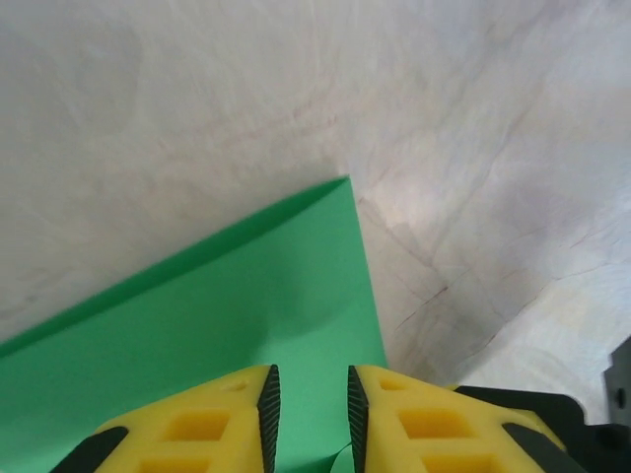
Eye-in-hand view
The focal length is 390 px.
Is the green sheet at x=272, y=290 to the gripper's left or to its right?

left

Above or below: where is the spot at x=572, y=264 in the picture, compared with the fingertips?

above

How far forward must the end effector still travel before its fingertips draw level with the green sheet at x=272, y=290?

~1.6 centimetres

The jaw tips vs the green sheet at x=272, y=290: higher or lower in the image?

lower

